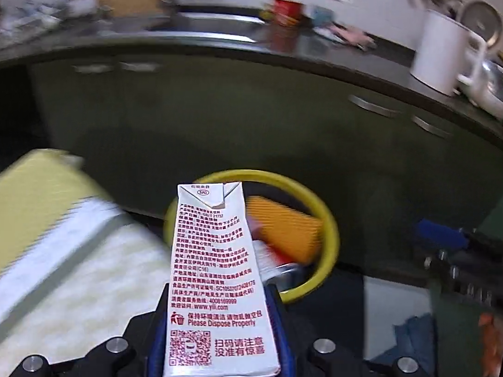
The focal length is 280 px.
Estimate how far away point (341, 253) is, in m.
1.057
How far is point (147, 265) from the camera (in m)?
0.287
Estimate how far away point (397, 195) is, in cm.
77.0
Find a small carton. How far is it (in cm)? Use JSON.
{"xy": [220, 346], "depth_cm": 8.8}
